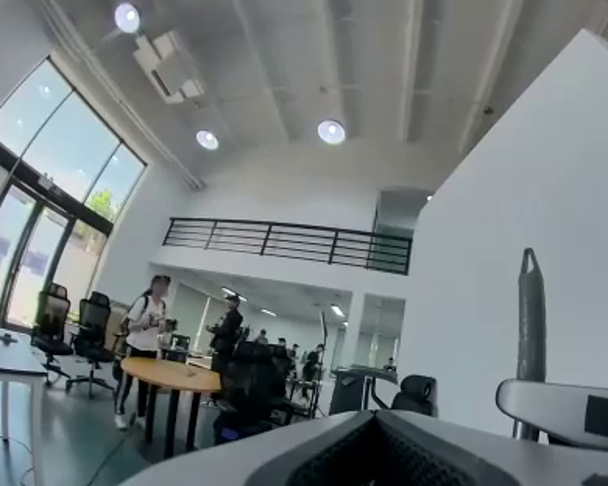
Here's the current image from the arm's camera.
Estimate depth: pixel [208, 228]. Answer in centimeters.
around 624.5 centimeters
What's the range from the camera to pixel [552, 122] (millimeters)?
around 456 millimeters
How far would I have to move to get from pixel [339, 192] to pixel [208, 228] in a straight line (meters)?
around 3.387 meters
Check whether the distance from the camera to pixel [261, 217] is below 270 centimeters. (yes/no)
no
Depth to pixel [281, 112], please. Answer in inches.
around 232.1 inches
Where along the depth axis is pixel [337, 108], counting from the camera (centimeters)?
around 534.5 centimeters
